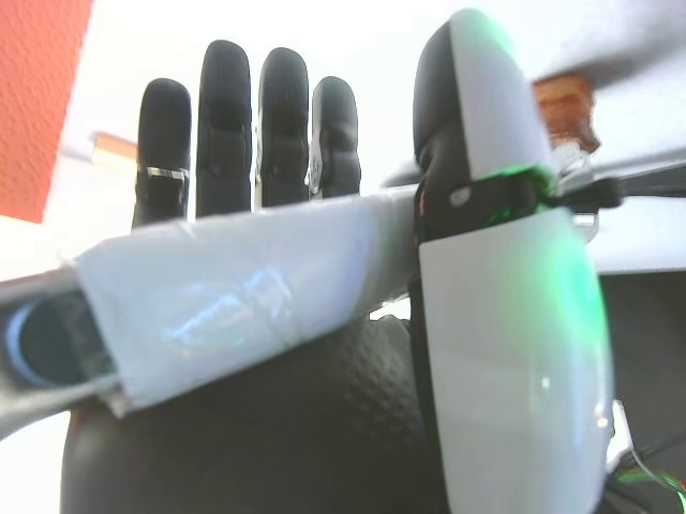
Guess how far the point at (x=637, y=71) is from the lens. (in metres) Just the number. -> 0.156
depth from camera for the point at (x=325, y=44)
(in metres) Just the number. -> 0.165
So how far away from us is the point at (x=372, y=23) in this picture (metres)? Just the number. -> 0.152
